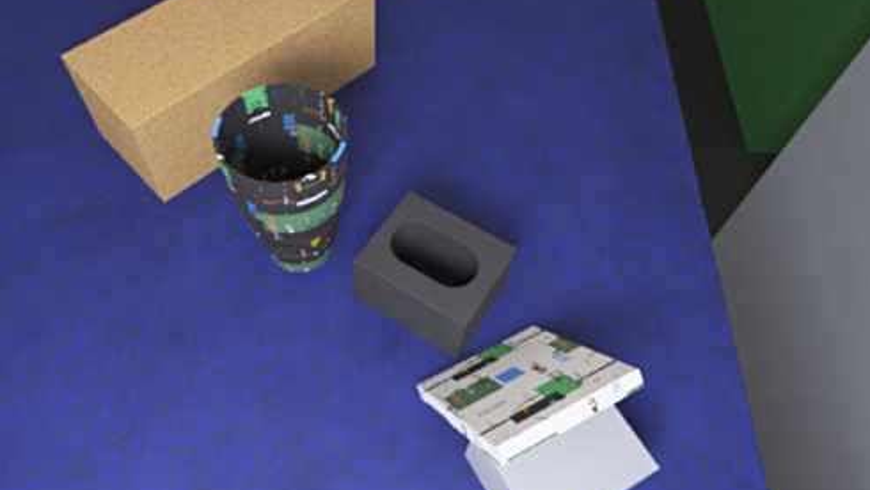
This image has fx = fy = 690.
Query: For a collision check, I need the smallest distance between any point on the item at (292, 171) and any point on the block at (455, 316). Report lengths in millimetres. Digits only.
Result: 28
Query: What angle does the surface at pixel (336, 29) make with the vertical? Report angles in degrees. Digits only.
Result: 0
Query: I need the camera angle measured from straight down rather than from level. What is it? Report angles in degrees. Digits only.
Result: 32
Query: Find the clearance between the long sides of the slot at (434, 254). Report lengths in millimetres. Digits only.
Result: 35
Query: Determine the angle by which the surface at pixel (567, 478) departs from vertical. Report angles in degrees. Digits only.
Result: 90
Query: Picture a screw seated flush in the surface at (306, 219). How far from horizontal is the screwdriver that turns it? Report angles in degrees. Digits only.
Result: 6
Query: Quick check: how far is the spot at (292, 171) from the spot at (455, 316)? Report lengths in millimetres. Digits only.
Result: 163
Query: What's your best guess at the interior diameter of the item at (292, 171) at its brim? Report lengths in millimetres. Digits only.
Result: 76
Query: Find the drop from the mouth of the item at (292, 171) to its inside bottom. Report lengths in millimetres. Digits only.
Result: 124
